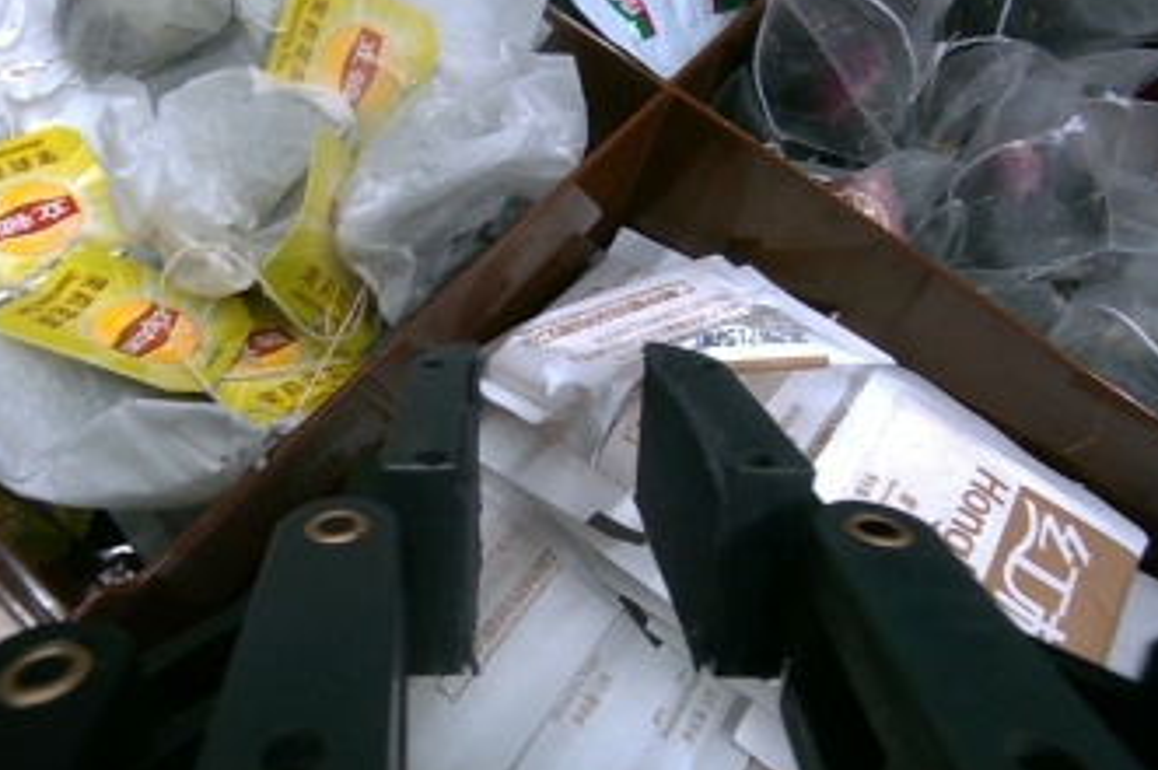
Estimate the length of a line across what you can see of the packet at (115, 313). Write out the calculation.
Physical size ≈ 3.2 cm
Edges: (37, 287), (235, 355)
Size in the image = sqrt((235 - 37)^2 + (355 - 287)^2) = 209 px
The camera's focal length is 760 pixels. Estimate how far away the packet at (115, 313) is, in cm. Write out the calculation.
Depth = focal length * physical size / size in the image = 760 * 3.2 / 209 = 11.6 cm
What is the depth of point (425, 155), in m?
0.123
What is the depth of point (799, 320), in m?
0.142
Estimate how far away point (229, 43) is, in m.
0.151
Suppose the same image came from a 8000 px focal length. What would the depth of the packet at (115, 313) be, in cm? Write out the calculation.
Depth = focal length * physical size / size in the image = 8000 * 3.2 / 209 = 122.5 cm
